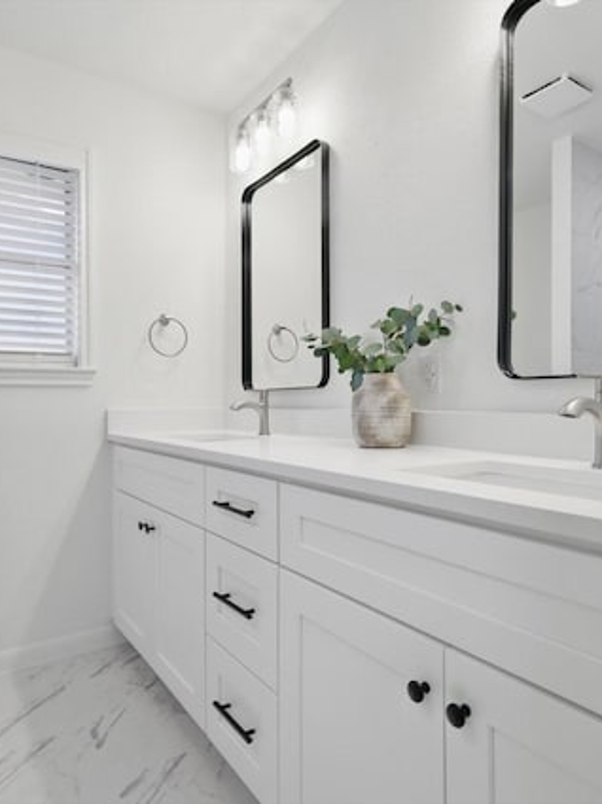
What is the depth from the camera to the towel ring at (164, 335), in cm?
247.9
